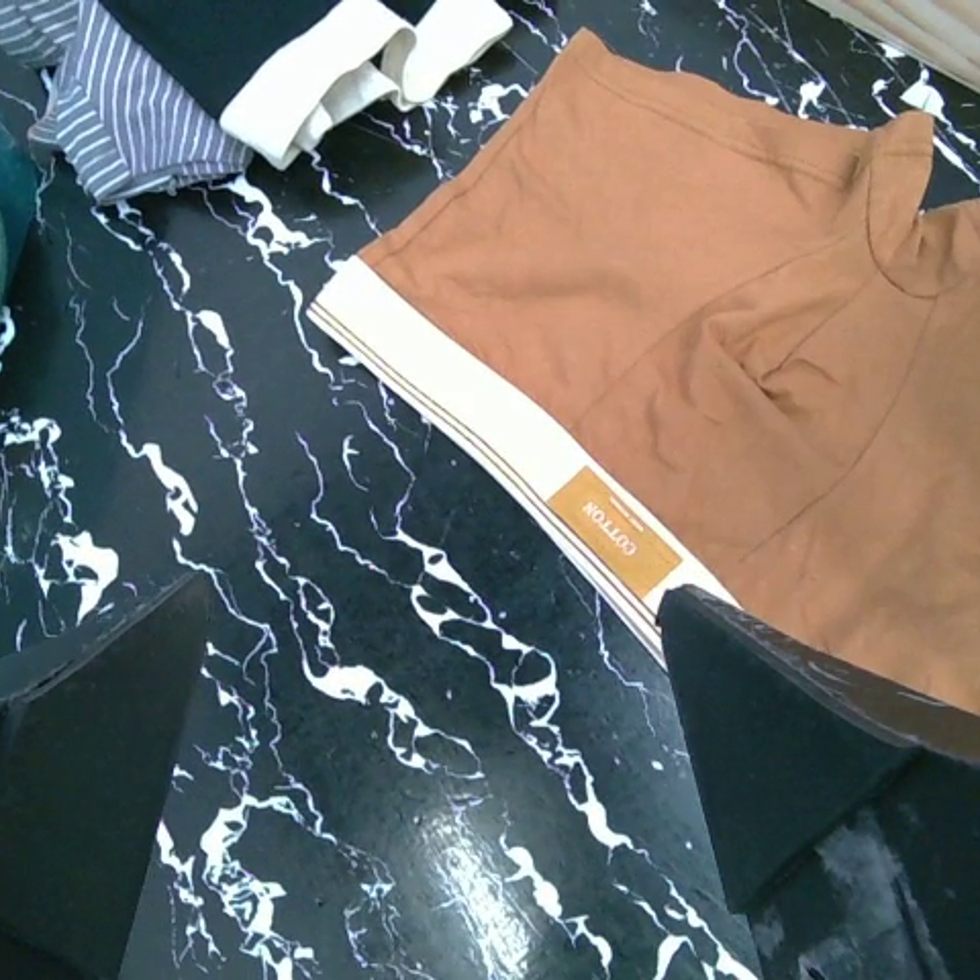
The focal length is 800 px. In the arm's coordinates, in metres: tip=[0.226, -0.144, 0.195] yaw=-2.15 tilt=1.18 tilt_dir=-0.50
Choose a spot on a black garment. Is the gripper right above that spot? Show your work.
Black garment: at (211, 41)
Where the gripper would land: (521, 679)
Gap right in the image ≈ -0.142 m
Gap up in the image ≈ 0.301 m
Image right, in the arm's axes = (cos(yaw), sin(yaw)) = (cos(-2.15), sin(-2.15)) = (-0.547, -0.837)
Image up, in the arm's axes = (-sin(yaw), cos(yaw)) = (0.837, -0.547)
Move = gap right × image right + gap up × image up = -0.142 × (-0.547, -0.837) + 0.301 × (0.837, -0.547) = (0.330, -0.046) m
Target = tip + move = (0.226, -0.144) + (0.330, -0.046) = (0.556, -0.190) m
Distance to move = √(0.330² + (-0.046)²) = 0.333 m
Lined up (within 0.02 m)? 0.333 ≥ 0.02, so no
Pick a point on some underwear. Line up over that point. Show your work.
Underwear: at (682, 307)
Where the gripper would land: (521, 679)
Gap right in the image ≈ 0.074 m
Gap up in the image ≈ 0.158 m
Image right, in the arm's axes = (cos(yaw), sin(yaw)) = (cos(-2.15), sin(-2.15)) = (-0.547, -0.837)
Image up, in the arm's axes = (-sin(yaw), cos(yaw)) = (0.837, -0.547)
Move = gap right × image right + gap up × image up = 0.074 × (-0.547, -0.837) + 0.158 × (0.837, -0.547) = (0.092, -0.148) m
Target = tip + move = (0.226, -0.144) + (0.092, -0.148) = (0.318, -0.292) m
Distance to move = √(0.092² + (-0.148)²) = 0.174 m
Lined up already (within 0.02 m)? 0.174 ≥ 0.02, so no
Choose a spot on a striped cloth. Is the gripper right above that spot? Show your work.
Striped cloth: at (125, 123)
Where the gripper would land: (521, 679)
Gap right in the image ≈ -0.191 m
Gap up in the image ≈ 0.270 m
Image right, in the arm's axes = (cos(yaw), sin(yaw)) = (cos(-2.15), sin(-2.15)) = (-0.547, -0.837)
Image up, in the arm's axes = (-sin(yaw), cos(yaw)) = (0.837, -0.547)
Move = gap right × image right + gap up × image up = -0.191 × (-0.547, -0.837) + 0.270 × (0.837, -0.547) = (0.330, 0.012) m
Target = tip + move = (0.226, -0.144) + (0.330, 0.012) = (0.556, -0.132) m
Distance to move = √(0.330² + 0.012²) = 0.330 m
Lined up (within 0.02 m)? 0.330 ≥ 0.02, so no
